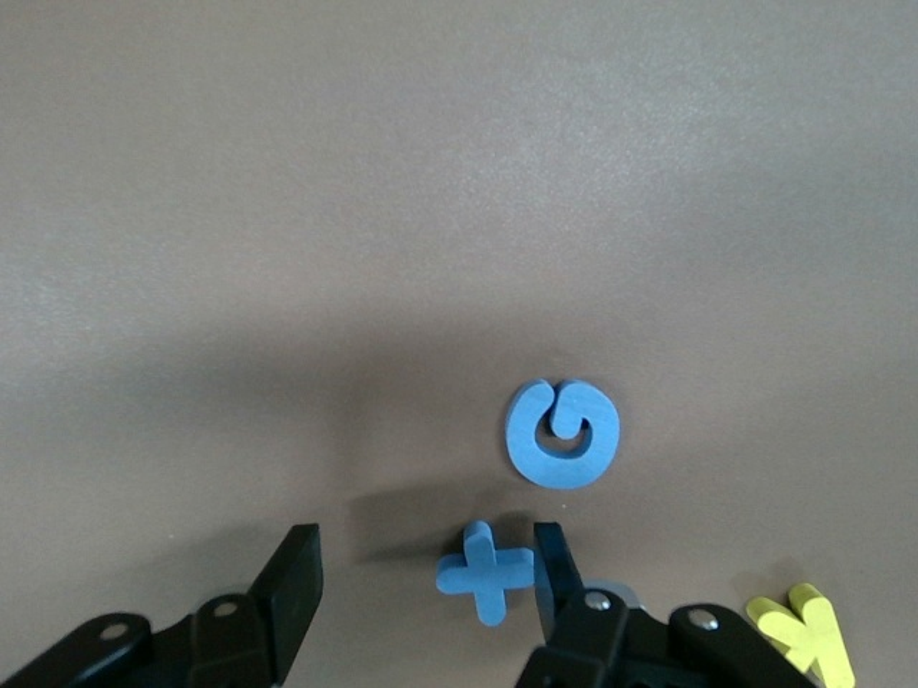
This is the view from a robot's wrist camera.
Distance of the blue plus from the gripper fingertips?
0.018 metres
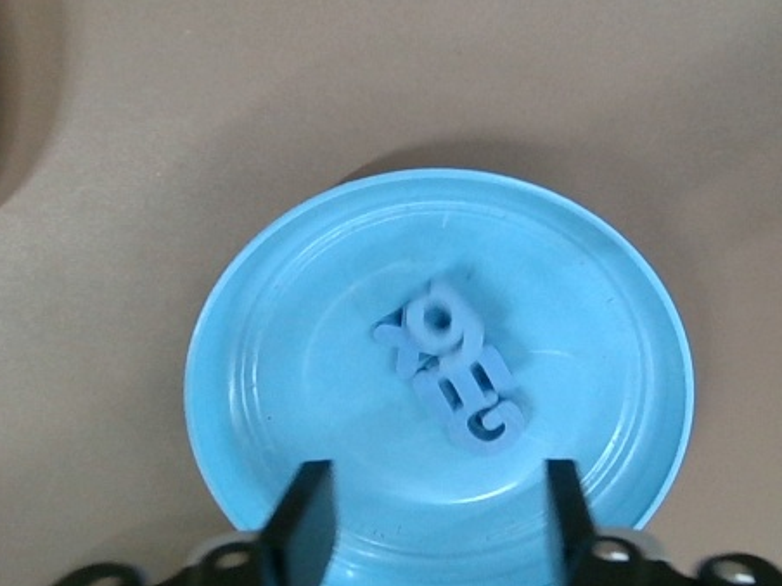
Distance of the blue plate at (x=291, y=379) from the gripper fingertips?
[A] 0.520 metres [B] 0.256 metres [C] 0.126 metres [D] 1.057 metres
[C]
